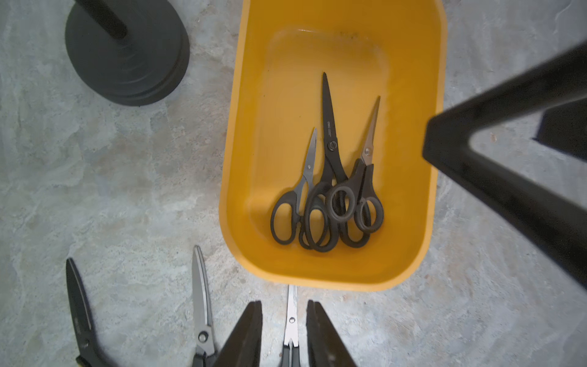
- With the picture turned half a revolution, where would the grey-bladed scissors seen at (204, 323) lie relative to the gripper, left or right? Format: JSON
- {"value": "right"}
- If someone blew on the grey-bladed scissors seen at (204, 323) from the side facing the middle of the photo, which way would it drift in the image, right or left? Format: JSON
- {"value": "left"}
